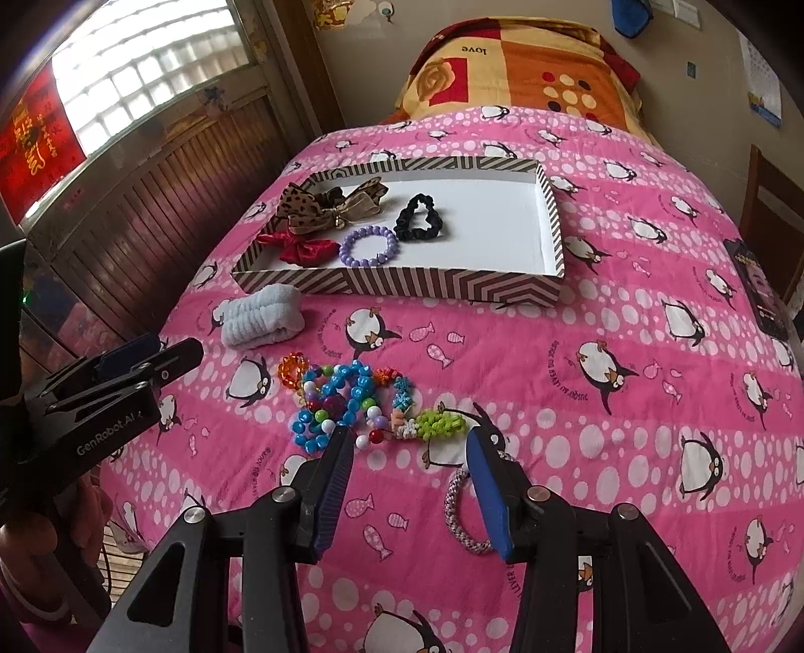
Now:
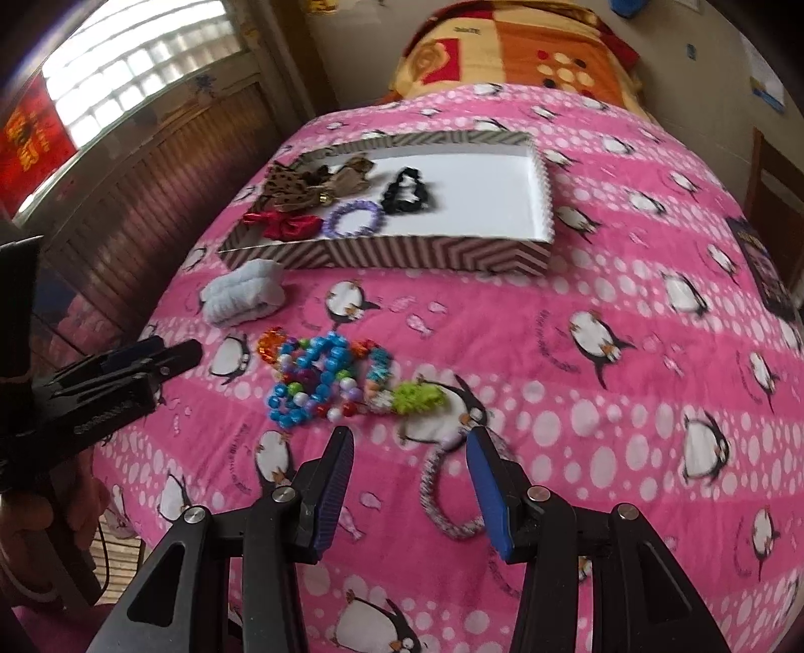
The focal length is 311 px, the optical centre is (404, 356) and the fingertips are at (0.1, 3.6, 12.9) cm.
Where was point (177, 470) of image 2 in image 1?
[195, 490]
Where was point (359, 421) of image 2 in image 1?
[384, 446]
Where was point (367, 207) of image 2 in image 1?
[382, 233]
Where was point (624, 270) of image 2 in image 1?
[627, 299]
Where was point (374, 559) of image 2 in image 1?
[401, 575]
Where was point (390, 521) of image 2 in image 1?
[416, 540]
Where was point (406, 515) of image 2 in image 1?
[431, 534]
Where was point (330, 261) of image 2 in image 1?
[348, 288]
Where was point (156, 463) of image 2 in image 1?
[171, 482]
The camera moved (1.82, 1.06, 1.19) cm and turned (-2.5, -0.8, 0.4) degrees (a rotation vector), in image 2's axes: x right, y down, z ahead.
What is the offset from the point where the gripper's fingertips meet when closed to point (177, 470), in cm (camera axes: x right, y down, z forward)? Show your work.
Match in image 1: (195, 490)
Lens distortion: too large to triangulate
Depth ≈ 20.1 cm
Right of the camera ≈ -19.6 cm
Down from the camera ≈ 9.8 cm
Offset = (right, down, depth) − fingertips = (-19.6, 9.8, 20.1) − (0.1, 3.6, 12.9) = (-19.7, 6.2, 7.2) cm
Is that point where the fingertips would close? no
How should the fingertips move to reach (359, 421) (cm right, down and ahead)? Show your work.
Match in image 1: (384, 446)
Lens distortion: small
Corrected for the turn = (384, 446) rotated by (2.5, 0.8, -0.4) degrees = (389, 432)
Disparity in x = 389 − 359 = 30 px
Pixels from centre = 389 − 404 = -15 px
Depth = (focal length × move right − pixels from centre × move ahead) ÷ disparity = (311 × 1.82 − (-15) × 1.19) ÷ 30 = (566.02 − (-17.85)) ÷ 30 = 583.87 ÷ 30 = 19.5 cm
Right of the camera = (x − centre x) × depth ÷ focal length = (359 − 404) × 19.5 ÷ 311 = -2.8 cm
Down from the camera = (y − centre y) × depth ÷ focal length = (421 − 356) × 19.5 ÷ 311 = 4.1 cm
Offset = (right, down, depth) − fingertips = (-2.8, 4.1, 19.5) − (0.1, 3.6, 12.9) = (-2.9, 0.5, 6.6) cm
Is that point where the fingertips would close? no
